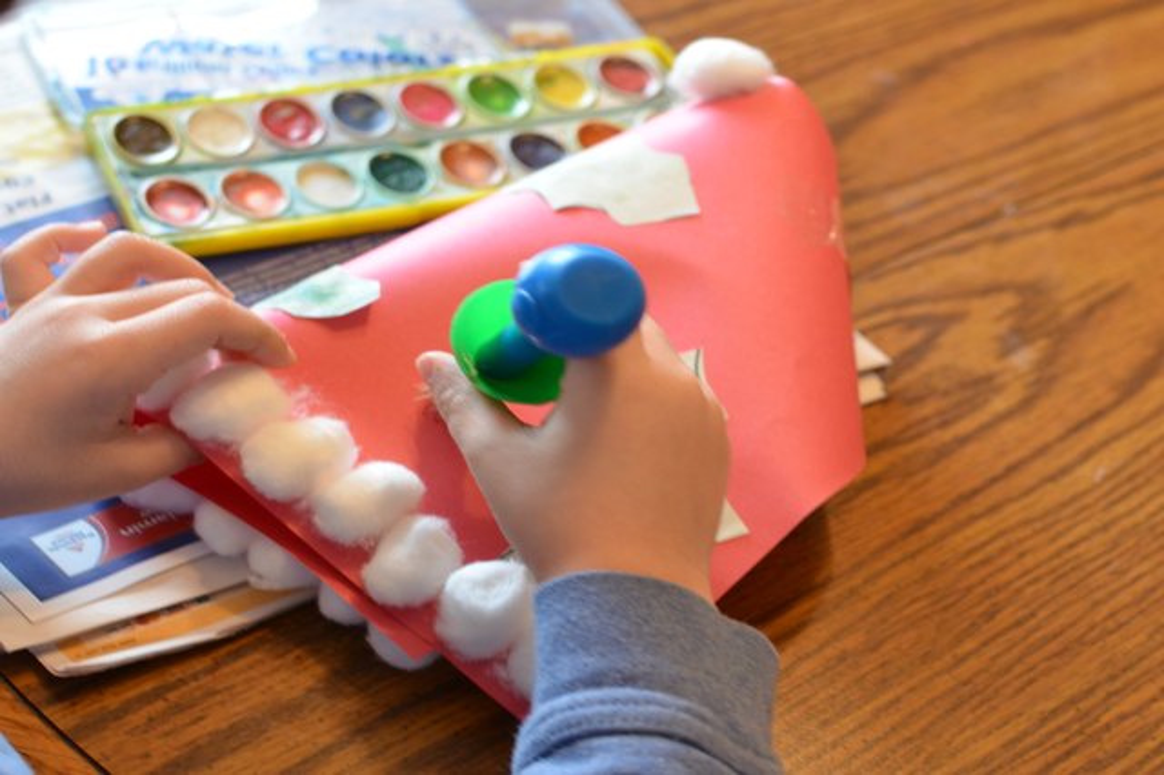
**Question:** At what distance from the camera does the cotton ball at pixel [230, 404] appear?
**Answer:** ~623 millimeters

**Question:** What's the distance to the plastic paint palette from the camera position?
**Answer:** ~789 millimeters

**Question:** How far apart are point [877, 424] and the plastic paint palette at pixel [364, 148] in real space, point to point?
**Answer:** ~226 millimeters

